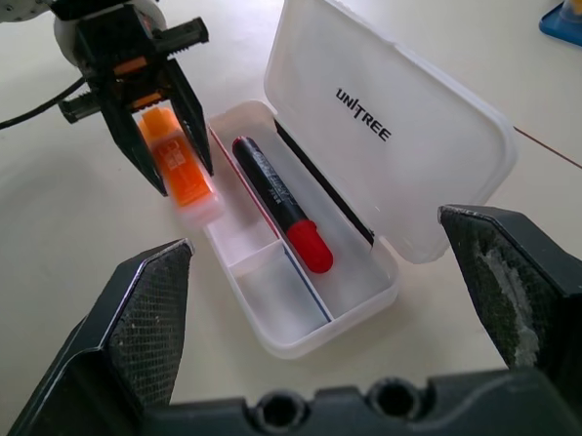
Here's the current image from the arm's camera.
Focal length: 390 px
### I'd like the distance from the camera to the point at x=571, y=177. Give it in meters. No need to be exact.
approx. 0.28m

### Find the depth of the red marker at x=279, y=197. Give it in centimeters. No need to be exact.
approx. 25cm

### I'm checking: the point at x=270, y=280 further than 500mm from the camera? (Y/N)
N

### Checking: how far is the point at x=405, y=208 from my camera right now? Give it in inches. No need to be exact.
approx. 8in

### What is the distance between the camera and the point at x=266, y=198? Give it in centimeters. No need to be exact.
approx. 25cm

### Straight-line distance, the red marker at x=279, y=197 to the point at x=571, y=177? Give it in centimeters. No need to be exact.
approx. 21cm

